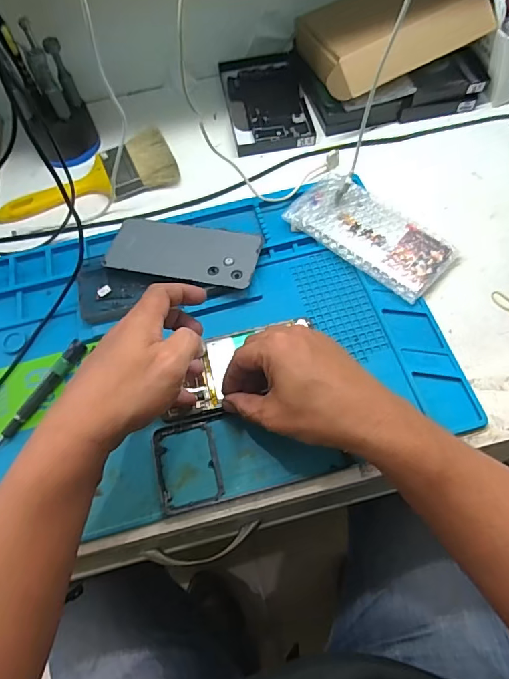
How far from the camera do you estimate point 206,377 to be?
434 mm

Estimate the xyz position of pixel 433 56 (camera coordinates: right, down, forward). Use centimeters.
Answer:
(21.3, -33.7, 54.8)

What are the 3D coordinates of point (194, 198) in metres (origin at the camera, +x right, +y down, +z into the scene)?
(-0.073, -0.172, 0.558)

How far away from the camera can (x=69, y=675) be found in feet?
1.63

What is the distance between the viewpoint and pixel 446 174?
562 millimetres

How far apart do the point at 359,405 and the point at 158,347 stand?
0.15 meters

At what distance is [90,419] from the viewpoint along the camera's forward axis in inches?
11.41

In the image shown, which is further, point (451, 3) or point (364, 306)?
point (451, 3)

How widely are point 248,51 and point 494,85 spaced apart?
0.34 meters

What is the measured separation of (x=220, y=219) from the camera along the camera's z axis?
1.729 ft

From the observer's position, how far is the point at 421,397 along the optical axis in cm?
41.8

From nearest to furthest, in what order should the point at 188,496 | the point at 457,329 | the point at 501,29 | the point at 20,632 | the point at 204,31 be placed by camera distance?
1. the point at 20,632
2. the point at 188,496
3. the point at 457,329
4. the point at 501,29
5. the point at 204,31

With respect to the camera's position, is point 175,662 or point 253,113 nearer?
point 175,662

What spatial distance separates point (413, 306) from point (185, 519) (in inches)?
11.48

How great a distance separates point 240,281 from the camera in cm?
46.4

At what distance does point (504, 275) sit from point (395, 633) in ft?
1.30

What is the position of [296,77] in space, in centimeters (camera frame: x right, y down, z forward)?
(5.9, -36.6, 64.3)

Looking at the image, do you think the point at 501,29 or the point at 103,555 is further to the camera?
the point at 501,29

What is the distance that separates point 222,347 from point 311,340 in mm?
118

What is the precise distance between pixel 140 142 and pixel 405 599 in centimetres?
62.4

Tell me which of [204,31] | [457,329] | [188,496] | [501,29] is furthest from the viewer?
[204,31]

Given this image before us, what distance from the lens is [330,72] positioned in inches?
21.63

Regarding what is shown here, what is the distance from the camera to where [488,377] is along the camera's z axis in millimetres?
427
